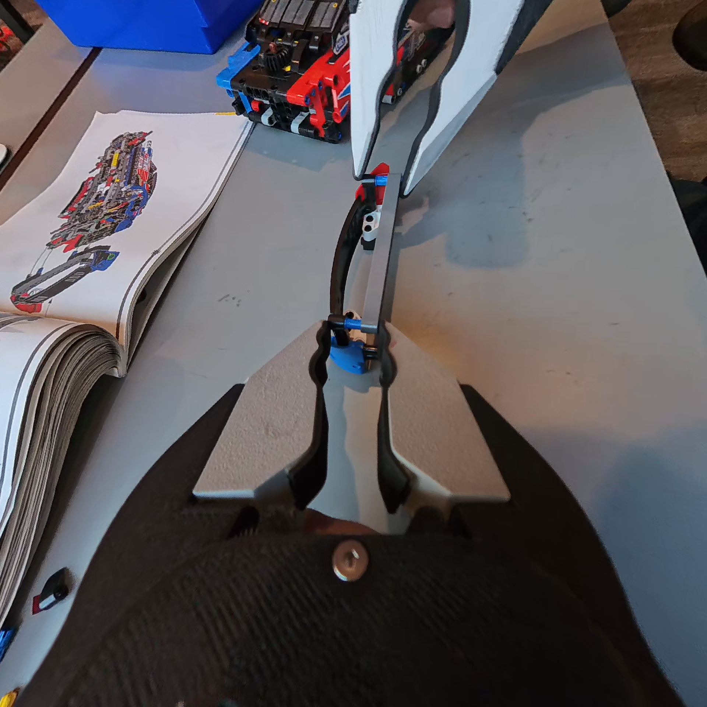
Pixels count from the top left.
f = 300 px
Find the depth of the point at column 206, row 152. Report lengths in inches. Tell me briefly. Roughly 11 inches from the viewpoint.
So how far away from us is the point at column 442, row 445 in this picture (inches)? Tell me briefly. That's 3 inches.
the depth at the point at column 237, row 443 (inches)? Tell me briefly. Estimated at 3 inches.
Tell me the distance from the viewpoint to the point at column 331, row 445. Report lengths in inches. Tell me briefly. Roughly 6 inches from the viewpoint.
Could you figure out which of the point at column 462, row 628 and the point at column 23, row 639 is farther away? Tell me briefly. The point at column 23, row 639.
